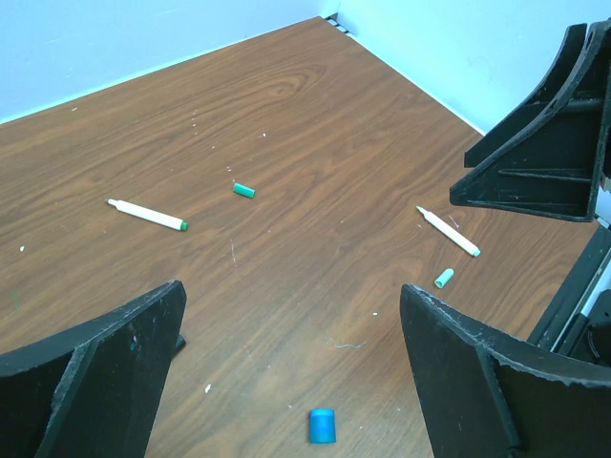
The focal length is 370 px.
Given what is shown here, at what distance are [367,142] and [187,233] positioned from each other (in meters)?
0.335

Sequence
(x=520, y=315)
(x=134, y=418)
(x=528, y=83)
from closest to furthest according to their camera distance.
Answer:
1. (x=134, y=418)
2. (x=520, y=315)
3. (x=528, y=83)

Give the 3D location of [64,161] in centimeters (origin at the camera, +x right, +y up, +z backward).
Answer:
(-33.7, 9.6, -50.2)

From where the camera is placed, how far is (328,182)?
1.863ft

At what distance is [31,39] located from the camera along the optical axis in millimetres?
478

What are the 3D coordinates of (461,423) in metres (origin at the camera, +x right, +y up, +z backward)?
(0.035, -0.045, -0.087)

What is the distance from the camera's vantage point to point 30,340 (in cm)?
37.9

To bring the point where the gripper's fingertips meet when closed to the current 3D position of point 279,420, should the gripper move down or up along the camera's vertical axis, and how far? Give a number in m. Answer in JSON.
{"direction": "down", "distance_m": 0.170}

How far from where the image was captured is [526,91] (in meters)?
0.668

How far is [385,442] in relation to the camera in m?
0.389

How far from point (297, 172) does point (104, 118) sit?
0.301m

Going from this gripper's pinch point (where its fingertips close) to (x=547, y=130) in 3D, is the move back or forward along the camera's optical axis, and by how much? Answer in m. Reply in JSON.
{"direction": "forward", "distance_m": 0.059}

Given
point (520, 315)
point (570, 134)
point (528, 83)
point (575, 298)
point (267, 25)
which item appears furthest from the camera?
point (267, 25)

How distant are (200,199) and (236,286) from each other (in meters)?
0.138

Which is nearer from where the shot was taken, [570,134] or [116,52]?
[570,134]

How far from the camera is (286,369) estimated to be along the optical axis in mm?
411

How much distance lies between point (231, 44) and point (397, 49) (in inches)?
14.23

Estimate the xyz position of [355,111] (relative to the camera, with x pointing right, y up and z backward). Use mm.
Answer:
(80, 219, -673)

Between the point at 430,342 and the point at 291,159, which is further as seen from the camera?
the point at 291,159

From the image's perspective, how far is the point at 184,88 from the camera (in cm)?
62.2

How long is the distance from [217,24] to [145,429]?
711 millimetres

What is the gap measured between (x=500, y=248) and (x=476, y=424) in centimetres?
54.5

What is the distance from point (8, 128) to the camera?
51.4 centimetres

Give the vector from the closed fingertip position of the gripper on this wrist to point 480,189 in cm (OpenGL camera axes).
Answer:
(11.7, 5.2, -9.1)

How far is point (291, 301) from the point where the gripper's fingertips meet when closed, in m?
0.312

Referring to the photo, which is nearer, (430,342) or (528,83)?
(430,342)

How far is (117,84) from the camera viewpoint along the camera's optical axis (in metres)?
0.599
